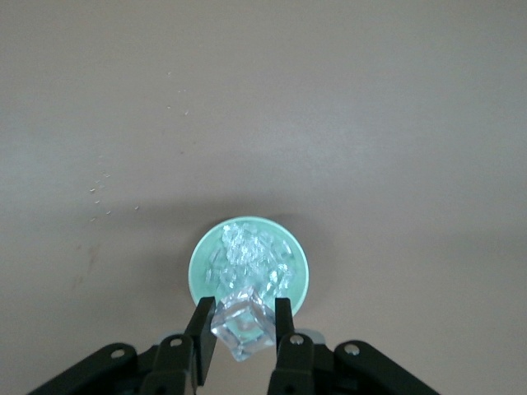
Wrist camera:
### Look at the green bowl at (297, 291). Is the ice at (242, 324) closer to the camera than that, or farther?
a: farther b: closer
b

### Based on the image, is the ice at (242, 324) more than 0.021 m across?
a: No b: Yes
b

